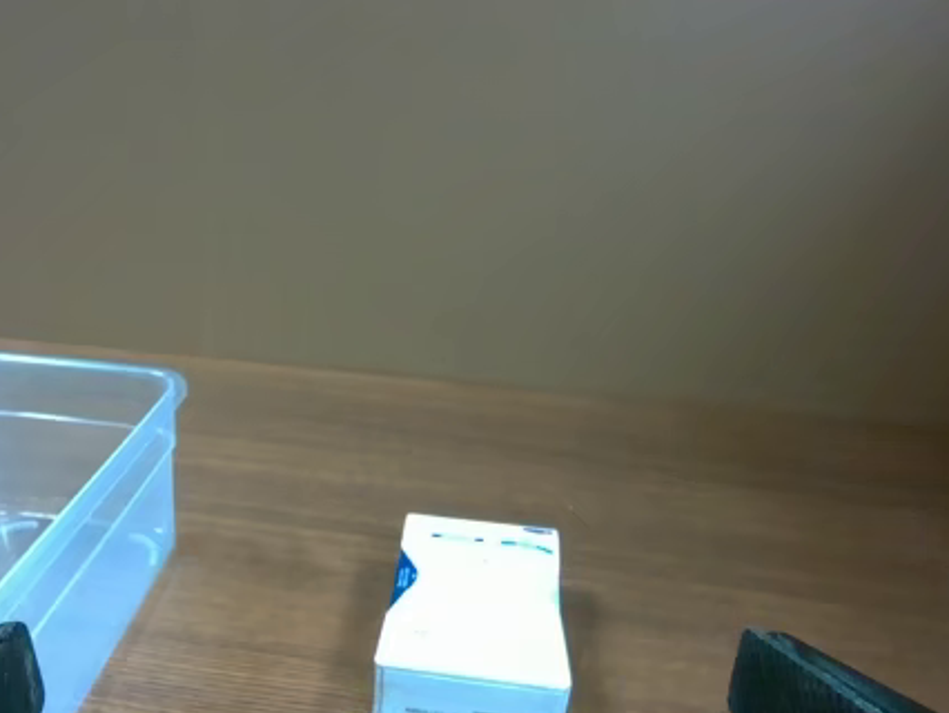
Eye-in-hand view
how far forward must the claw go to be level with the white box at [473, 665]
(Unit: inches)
5.9 inches.

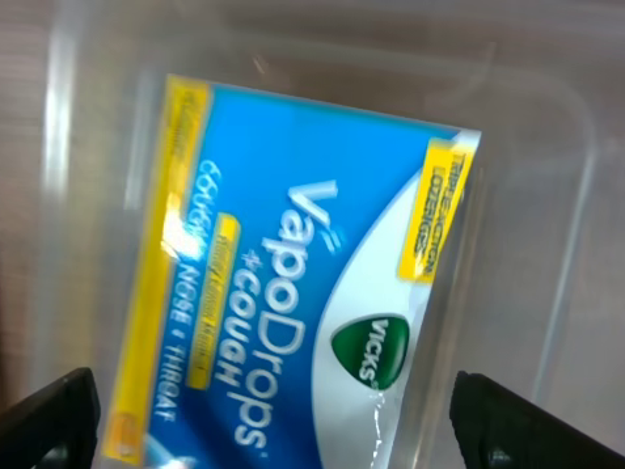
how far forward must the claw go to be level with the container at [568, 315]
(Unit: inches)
3.1 inches.

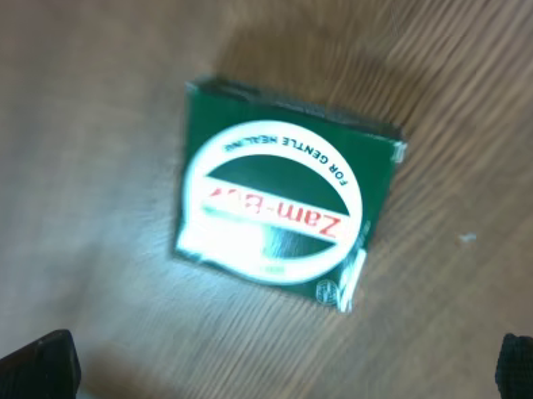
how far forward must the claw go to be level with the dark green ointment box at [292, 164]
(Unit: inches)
2.3 inches.

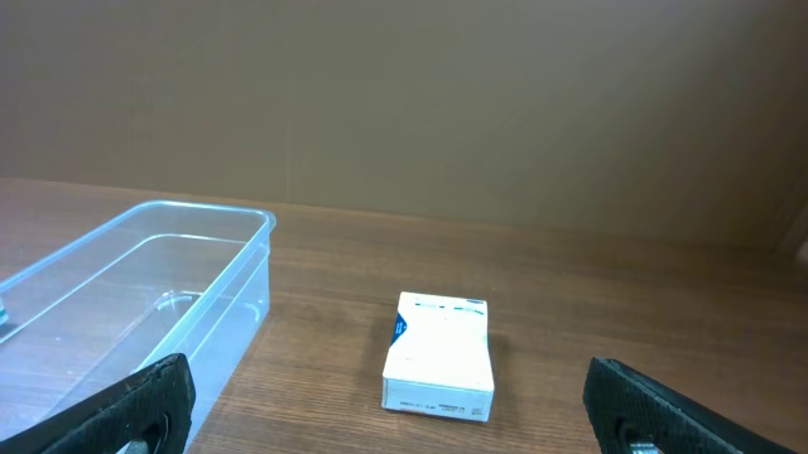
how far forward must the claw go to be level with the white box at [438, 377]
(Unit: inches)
5.9 inches.

